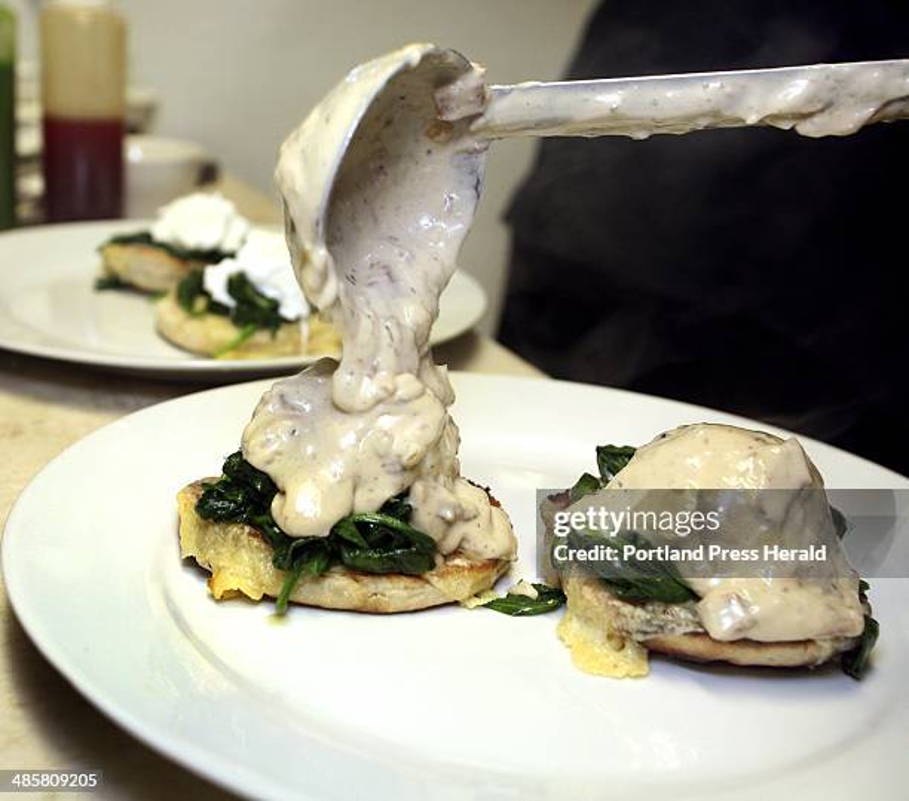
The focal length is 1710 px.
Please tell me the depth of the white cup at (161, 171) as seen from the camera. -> In camera coordinates, the white cup at (161, 171) has a depth of 103 cm.
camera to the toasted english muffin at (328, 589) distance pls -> From the viewpoint of this photo, the toasted english muffin at (328, 589) is 49 cm away.
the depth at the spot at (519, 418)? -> Along the camera's viewing axis, the spot at (519, 418) is 62 cm out.
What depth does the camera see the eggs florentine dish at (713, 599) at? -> Seen from the camera, the eggs florentine dish at (713, 599) lies at a depth of 47 cm.
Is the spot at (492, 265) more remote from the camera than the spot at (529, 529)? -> yes
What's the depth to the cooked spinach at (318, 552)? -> The range from the camera to the cooked spinach at (318, 552) is 49 cm.
